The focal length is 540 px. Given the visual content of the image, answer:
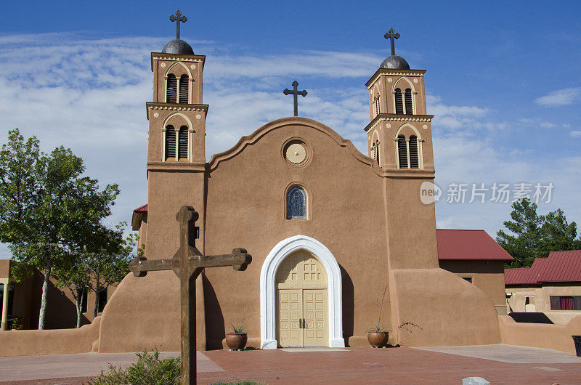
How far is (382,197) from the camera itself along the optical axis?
818 inches

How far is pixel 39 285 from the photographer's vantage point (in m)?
31.5

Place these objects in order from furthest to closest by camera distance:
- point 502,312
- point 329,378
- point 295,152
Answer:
1. point 502,312
2. point 295,152
3. point 329,378

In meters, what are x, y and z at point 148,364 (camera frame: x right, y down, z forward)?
(-2.20, 2.66, 8.36)

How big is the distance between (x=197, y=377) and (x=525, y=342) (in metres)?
12.3

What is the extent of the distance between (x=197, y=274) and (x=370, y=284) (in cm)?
1320

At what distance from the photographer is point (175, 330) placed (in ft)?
56.9

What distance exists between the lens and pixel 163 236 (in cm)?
1842

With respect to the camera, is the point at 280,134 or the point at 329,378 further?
the point at 280,134

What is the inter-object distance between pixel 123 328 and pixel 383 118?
40.9 feet

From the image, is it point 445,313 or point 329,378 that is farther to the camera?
point 445,313

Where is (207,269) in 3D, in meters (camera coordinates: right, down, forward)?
(-2.84, 2.64, 18.47)

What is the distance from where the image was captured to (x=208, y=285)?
60.5 feet

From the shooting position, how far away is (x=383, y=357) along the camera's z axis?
1537 centimetres

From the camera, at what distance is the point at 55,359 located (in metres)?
15.4

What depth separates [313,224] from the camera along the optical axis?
65.0 feet

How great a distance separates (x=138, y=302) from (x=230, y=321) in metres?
3.16

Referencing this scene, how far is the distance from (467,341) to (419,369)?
744 centimetres

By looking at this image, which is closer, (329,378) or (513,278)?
(329,378)

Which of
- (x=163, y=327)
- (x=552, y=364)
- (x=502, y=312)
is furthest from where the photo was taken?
(x=502, y=312)

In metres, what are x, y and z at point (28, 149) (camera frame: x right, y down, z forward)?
(-9.96, -1.64, 20.58)

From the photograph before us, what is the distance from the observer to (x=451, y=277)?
20094 mm

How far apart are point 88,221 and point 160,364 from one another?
13.7m
